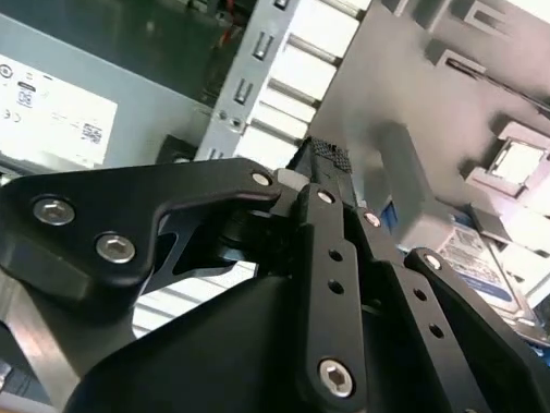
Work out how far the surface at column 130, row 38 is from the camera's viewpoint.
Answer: 9.0 inches
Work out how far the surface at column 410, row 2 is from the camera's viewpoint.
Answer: 12.0 inches
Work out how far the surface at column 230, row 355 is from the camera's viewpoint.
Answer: 2.8 inches
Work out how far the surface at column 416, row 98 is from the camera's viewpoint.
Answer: 13.8 inches
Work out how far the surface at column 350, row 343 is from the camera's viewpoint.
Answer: 2.9 inches
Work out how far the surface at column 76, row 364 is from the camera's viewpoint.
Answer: 2.7 inches
